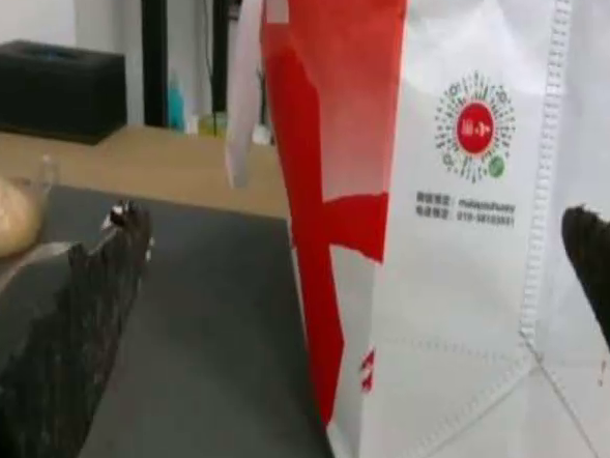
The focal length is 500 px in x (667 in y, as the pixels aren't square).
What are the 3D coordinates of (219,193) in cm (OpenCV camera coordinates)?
(-11.8, -3.6, 69.7)

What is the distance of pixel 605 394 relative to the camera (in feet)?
1.013

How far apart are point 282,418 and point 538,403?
0.181 metres

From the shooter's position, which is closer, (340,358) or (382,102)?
(382,102)

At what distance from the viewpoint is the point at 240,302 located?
0.497 metres

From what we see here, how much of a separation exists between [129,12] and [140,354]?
0.820 metres

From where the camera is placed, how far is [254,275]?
21.26 inches

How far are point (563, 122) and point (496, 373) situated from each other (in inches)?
4.56

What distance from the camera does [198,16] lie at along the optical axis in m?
1.491

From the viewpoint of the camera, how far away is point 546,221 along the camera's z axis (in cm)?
28.1

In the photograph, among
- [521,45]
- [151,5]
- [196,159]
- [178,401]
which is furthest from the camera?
[151,5]

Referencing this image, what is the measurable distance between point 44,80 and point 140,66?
0.373 metres

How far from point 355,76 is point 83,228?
0.413m

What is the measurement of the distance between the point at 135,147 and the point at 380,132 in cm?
62.6

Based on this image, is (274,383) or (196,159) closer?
(274,383)

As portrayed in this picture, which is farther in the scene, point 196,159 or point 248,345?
point 196,159

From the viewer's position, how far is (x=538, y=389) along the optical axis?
303mm

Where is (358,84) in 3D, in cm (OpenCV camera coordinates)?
(3.1, -6.1, 28.4)

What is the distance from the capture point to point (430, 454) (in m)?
0.315

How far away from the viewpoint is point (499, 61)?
10.61 inches

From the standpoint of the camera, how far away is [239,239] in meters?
0.595

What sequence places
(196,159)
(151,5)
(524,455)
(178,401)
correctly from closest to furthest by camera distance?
1. (524,455)
2. (178,401)
3. (196,159)
4. (151,5)

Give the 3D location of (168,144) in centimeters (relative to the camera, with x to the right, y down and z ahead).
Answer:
(-22.4, -10.4, 83.5)
